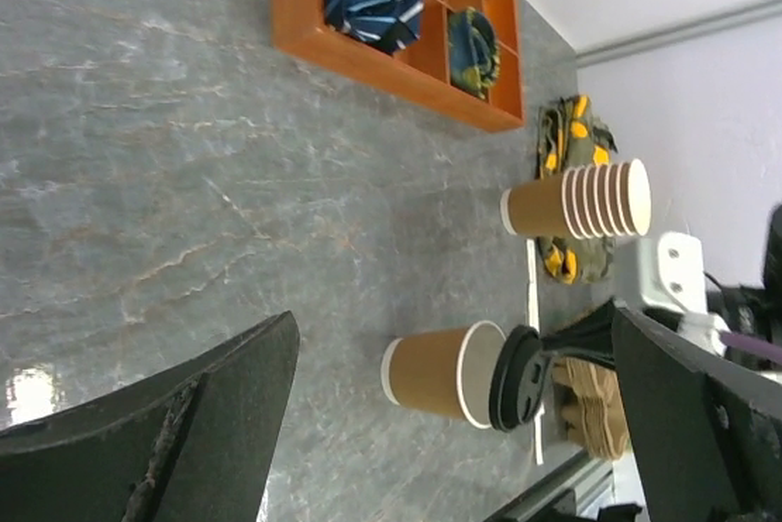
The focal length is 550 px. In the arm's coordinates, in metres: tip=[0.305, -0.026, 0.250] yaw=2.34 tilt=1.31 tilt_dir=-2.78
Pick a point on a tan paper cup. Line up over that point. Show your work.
Tan paper cup: at (437, 373)
Where the gripper would land: (65, 345)
Gap right in the image: about 0.241 m
Gap up in the image: about -0.015 m
Image right, in the arm's axes = (cos(yaw), sin(yaw)) = (cos(2.34), sin(2.34)) = (-0.696, 0.718)
Image up, in the arm's axes = (-sin(yaw), cos(yaw)) = (-0.718, -0.696)
Move = gap right * image right + gap up * image up = 0.241 * (-0.696, 0.718) + (-0.015) * (-0.718, -0.696) = (-0.157, 0.183) m
Goal = tip + move = (0.305, -0.026) + (-0.157, 0.183) = (0.148, 0.157) m
Length of the move = sqrt((-0.157)^2 + 0.183^2) = 0.241 m
Lined up before moving (within 0.02 m)? 0.241 >= 0.02, so no
